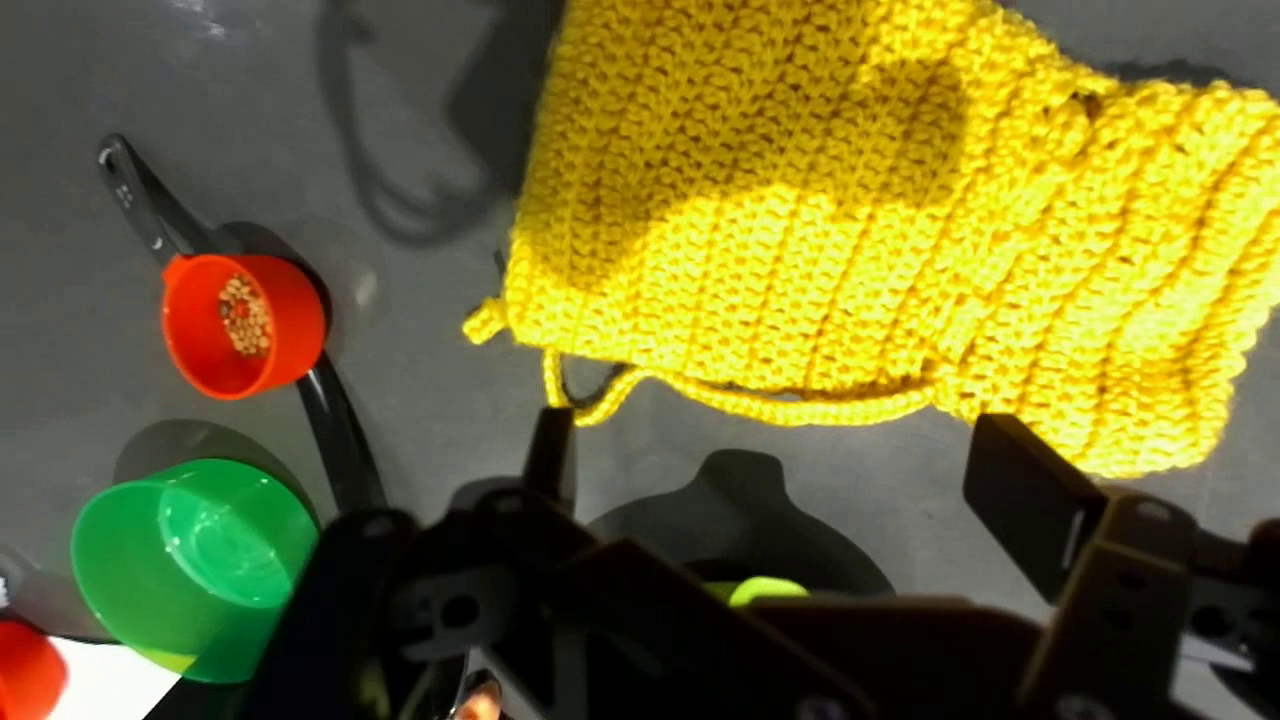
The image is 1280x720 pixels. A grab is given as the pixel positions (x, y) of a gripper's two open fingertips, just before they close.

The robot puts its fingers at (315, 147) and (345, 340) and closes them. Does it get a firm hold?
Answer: No

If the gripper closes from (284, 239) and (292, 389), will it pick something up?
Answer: Yes

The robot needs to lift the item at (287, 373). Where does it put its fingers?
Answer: [[242, 216], [289, 390]]

